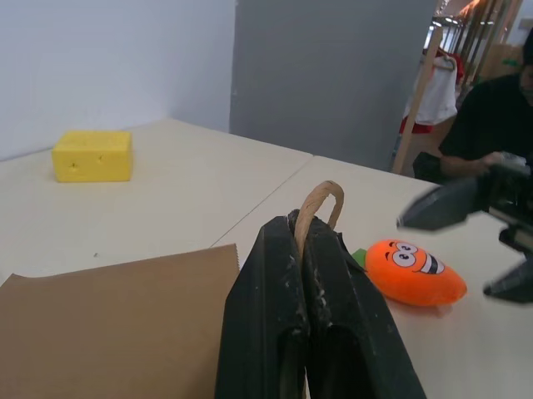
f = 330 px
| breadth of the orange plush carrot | 5.6 centimetres |
